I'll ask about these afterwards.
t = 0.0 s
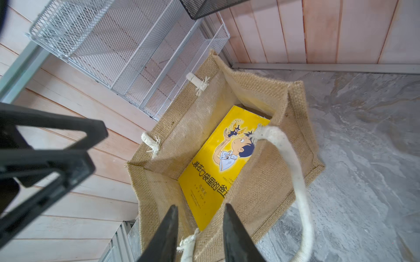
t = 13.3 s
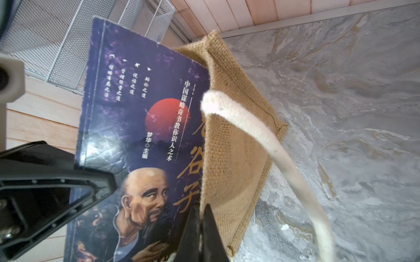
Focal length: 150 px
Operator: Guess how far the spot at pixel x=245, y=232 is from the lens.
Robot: 28 cm.
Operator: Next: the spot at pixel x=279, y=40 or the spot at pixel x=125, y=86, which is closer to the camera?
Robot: The spot at pixel x=125, y=86.
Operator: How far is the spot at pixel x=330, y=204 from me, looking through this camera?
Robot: 22 cm.
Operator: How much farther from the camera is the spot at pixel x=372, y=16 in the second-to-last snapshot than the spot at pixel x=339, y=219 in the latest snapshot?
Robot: 8 cm.
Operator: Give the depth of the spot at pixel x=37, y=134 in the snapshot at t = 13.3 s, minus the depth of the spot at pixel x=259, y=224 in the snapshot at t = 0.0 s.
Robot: 14 cm.
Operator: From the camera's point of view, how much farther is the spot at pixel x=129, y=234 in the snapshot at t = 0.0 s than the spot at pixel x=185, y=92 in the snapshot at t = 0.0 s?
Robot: 26 cm.
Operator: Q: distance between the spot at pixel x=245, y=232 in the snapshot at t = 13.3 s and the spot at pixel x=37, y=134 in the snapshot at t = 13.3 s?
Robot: 58 cm.
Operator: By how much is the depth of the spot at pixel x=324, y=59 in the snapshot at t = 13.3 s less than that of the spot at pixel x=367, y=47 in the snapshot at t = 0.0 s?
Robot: 5 cm.
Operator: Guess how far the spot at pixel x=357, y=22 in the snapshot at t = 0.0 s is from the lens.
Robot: 31 cm.
